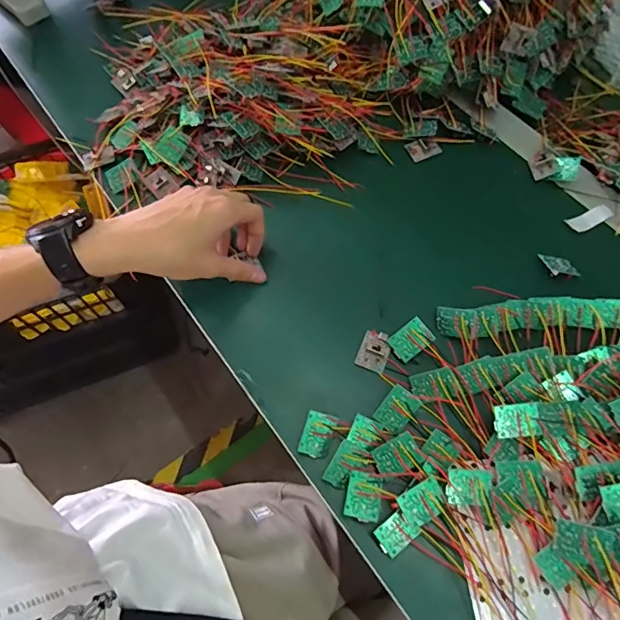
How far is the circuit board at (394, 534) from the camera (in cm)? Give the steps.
Edges: (418, 526), (388, 556)
Physical span ≈ 3.2 cm
Span in the image = sqrt((418 - 388)^2 + (556 - 526)^2) = 42 px
Focal length ≈ 460 px
Depth = focal length * physical span / span in the image = 460 * 3.2 / 42 = 35.0 cm
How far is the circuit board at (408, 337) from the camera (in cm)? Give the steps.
Edges: (394, 353), (427, 327)
Physical span ≈ 3.8 cm
Span in the image = sqrt((427 - 394)^2 + (353 - 327)^2) = 42 px
Depth = focal length * physical span / span in the image = 460 * 3.8 / 42 = 41.6 cm
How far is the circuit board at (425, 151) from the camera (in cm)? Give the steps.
Edges: (408, 155), (437, 143)
Physical span ≈ 3.6 cm
Span in the image = sqrt((437 - 408)^2 + (155 - 143)^2) = 31 px
Depth = focal length * physical span / span in the image = 460 * 3.6 / 31 = 53.4 cm
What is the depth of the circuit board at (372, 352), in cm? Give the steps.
Edges: (382, 332), (367, 369)
Physical span ≈ 3.6 cm
Span in the image = sqrt((382 - 367)^2 + (369 - 332)^2) = 40 px
Depth = focal length * physical span / span in the image = 460 * 3.6 / 40 = 41.4 cm
